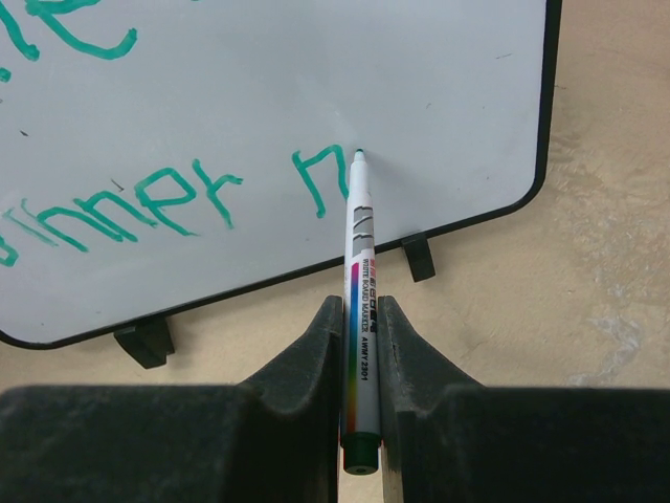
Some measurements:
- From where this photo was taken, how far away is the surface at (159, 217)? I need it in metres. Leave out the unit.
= 0.207
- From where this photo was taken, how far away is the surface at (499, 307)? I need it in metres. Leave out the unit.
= 0.258
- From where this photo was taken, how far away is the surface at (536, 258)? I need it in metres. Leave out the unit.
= 0.259
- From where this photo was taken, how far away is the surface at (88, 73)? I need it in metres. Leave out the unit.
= 0.161
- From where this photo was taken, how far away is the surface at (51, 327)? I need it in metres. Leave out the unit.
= 0.244
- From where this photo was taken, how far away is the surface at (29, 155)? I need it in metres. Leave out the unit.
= 0.178
